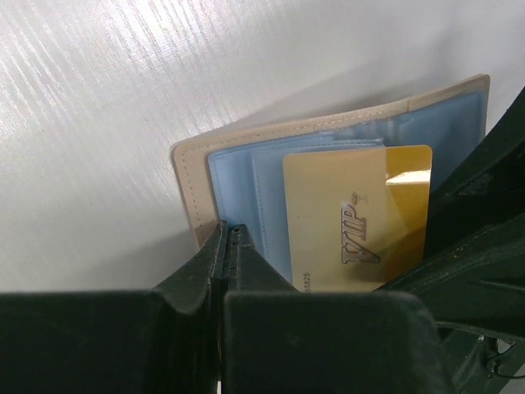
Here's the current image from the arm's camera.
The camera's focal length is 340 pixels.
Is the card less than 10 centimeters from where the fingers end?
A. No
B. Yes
B
